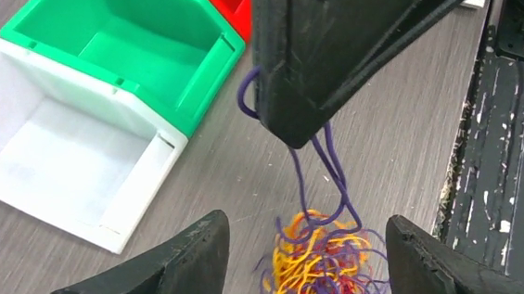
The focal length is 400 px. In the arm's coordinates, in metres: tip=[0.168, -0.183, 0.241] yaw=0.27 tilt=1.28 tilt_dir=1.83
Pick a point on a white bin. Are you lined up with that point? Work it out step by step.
White bin: pixel (35, 132)
Where the gripper would land if lowered vertically: (305, 220)
Offset right in the picture ~ -0.272 m
Offset up in the picture ~ 0.154 m
Picture right, in the arm's axes = (cos(yaw), sin(yaw)) = (cos(0.27), sin(0.27)) = (0.964, 0.267)
Picture up, in the arm's axes = (-sin(yaw), cos(yaw)) = (-0.267, 0.964)
Move = offset right * picture right + offset up * picture up = -0.272 * (0.964, 0.267) + 0.154 * (-0.267, 0.964) = (-0.303, 0.076) m
Goal = tip + move = (0.168, -0.183) + (-0.303, 0.076) = (-0.135, -0.107) m
Distance to move = sqrt((-0.303)**2 + 0.076**2) = 0.312 m
Lined up (within 0.02 m)? 0.312 >= 0.02, so no
